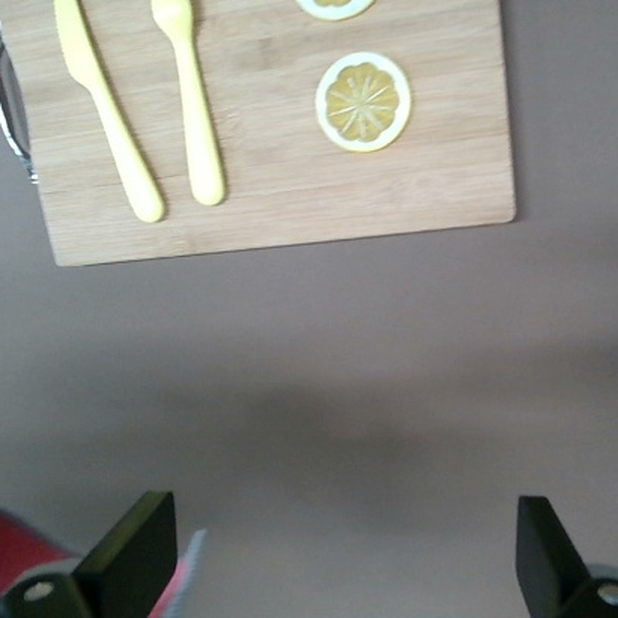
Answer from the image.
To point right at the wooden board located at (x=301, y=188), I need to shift 5 cm left and 10 cm up.
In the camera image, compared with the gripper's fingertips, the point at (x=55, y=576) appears lower.
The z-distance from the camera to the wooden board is 38 cm.
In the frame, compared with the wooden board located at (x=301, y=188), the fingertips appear lower.
